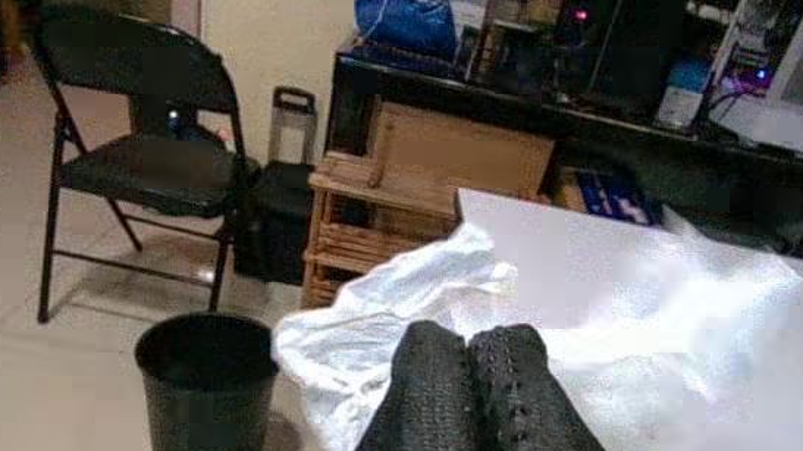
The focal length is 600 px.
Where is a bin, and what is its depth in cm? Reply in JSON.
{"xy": [194, 407], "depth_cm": 89.7}
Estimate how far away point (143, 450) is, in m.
1.061
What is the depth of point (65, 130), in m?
1.226
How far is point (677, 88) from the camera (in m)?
1.443
